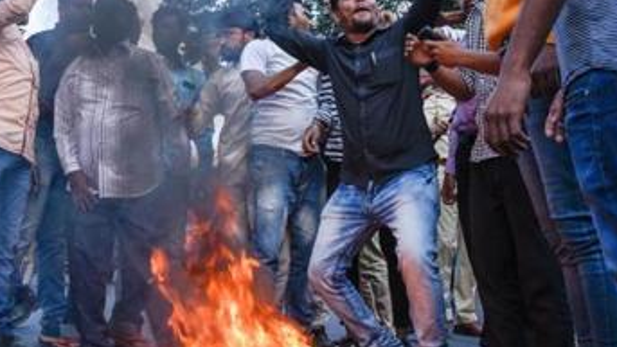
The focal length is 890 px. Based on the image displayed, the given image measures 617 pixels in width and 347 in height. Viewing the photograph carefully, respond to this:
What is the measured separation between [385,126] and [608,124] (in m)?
2.40

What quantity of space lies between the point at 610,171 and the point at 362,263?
460 cm

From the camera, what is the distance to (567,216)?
3.15 m

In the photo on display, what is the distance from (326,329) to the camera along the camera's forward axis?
7224mm

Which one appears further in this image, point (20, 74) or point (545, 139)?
point (20, 74)

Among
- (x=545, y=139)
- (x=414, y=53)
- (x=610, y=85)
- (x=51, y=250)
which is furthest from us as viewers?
(x=51, y=250)

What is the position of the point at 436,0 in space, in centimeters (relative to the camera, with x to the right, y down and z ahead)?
(67, -92, 479)

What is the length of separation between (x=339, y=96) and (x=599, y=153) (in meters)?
2.70

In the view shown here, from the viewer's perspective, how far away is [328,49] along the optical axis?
5181mm

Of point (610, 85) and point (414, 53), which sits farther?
point (414, 53)

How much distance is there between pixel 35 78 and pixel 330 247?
2250 millimetres

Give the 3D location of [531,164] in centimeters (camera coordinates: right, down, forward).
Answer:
(86, -4, 354)

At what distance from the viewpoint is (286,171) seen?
6.55 metres

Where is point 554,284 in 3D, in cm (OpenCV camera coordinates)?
(117, 53, 437)

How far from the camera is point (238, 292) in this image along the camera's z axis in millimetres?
4197

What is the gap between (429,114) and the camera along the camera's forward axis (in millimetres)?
7478

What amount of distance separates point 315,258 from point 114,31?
6.67 feet

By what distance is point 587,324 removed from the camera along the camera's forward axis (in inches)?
137

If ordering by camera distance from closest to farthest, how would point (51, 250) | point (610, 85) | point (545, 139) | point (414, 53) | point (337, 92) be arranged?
point (610, 85) < point (545, 139) < point (414, 53) < point (337, 92) < point (51, 250)

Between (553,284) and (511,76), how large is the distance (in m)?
2.01

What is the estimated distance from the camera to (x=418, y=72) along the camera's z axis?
198 inches

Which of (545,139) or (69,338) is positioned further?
(69,338)

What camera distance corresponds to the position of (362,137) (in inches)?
192
